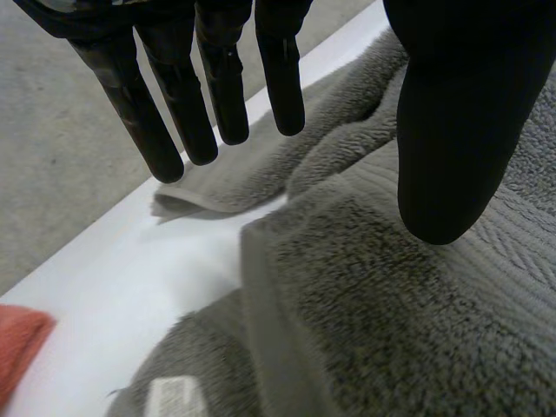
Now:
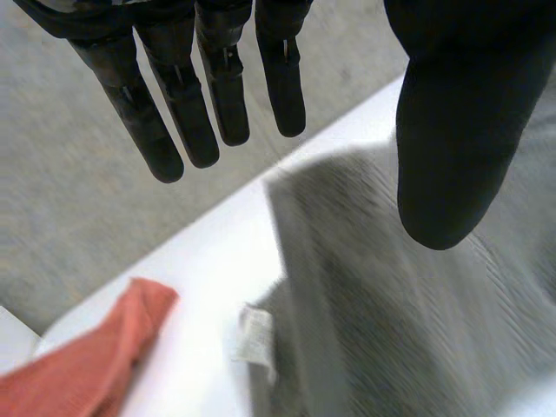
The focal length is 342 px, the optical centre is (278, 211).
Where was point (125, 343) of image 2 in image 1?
out of view
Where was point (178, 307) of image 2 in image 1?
[53, 340]
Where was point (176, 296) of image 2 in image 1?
[51, 324]
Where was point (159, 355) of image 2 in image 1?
out of view
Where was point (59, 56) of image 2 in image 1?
out of view
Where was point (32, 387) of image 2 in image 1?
out of view
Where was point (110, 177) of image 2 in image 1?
out of view
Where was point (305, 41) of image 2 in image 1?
out of view
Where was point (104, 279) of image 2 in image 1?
out of view
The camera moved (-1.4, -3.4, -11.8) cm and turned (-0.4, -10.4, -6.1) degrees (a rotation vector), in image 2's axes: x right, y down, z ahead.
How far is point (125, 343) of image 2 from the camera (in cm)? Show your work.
Match in image 1: out of view, so can't triangulate
Depth by eye ≈ 32.0 cm
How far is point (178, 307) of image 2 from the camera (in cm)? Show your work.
Match in image 1: (53, 340)
Lens distortion: small
With the camera's turn undone = (53, 340) rotated by (0.4, 10.4, 6.1) degrees = (123, 306)
Disparity in x = 123 - 178 = -55 px
Pixels from centre = 123 - 278 = -155 px
Depth = (focal length × move right - pixels from centre × move ahead) / disparity = (342 × (-1.4) - (-155) × (-11.8)) / (-55) = (-478.8 - 1829) / (-55) = -2307.8 / (-55) = 42.0 cm
